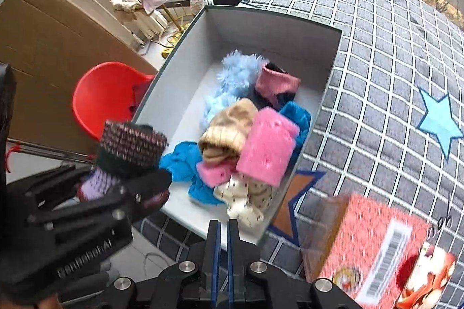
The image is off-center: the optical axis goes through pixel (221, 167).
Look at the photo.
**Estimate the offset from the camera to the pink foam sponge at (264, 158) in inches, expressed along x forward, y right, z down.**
[7.8, 1.5, -0.5]

